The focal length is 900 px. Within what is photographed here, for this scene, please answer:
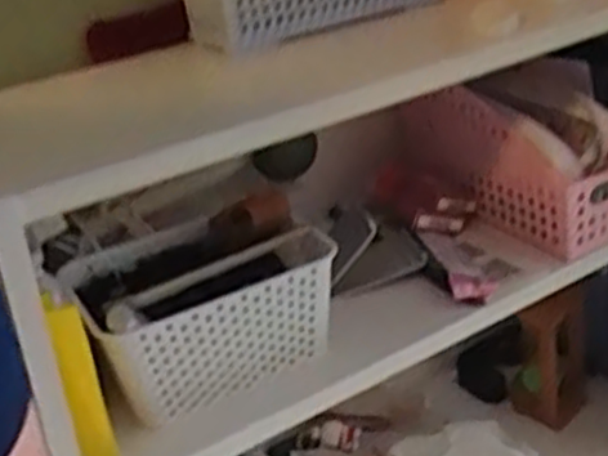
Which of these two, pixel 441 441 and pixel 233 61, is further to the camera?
pixel 441 441

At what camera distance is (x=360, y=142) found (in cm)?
97.0

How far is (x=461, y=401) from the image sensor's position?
1.117 m

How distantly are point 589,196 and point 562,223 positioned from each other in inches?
1.39

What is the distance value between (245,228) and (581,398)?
0.590m

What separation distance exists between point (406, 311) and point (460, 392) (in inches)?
14.65

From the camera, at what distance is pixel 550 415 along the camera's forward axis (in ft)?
3.492

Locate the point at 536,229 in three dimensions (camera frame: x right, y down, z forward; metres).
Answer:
(0.224, 0.002, 0.851)

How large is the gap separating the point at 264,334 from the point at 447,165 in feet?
1.068

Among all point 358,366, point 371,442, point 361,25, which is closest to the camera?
point 358,366

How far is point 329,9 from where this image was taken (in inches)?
32.69

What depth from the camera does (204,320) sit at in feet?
2.212

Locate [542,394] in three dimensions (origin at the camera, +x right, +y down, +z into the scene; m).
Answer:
(0.291, 0.203, 1.076)

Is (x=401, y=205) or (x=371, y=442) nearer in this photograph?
(x=401, y=205)

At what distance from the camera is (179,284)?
69.5 centimetres

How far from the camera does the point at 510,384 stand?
112.5cm

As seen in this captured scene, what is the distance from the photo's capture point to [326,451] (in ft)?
3.369

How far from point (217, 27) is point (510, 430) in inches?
23.33

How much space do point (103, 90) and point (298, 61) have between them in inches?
6.88

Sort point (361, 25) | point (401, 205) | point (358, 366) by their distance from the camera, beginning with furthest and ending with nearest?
point (401, 205) → point (361, 25) → point (358, 366)

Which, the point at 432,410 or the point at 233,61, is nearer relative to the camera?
the point at 233,61

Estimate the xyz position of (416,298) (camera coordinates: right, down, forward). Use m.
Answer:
(0.103, 0.064, 0.813)

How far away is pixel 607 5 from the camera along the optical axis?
0.754 m
